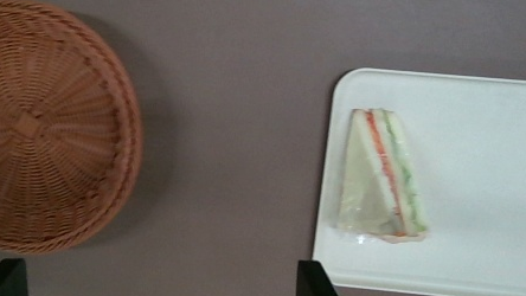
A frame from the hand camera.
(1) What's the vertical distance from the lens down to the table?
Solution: The camera is at 21.0 inches.
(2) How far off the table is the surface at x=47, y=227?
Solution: It's 1.4 inches up.
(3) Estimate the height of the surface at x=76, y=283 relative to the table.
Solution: It's 0.0 inches up.
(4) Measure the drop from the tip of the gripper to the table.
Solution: I'd estimate 15.1 inches.
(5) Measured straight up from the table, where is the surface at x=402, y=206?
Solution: It's 1.0 inches up.
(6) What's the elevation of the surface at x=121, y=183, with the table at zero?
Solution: It's 2.3 inches up.
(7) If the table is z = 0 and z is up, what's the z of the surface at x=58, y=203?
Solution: Its height is 0.7 inches.
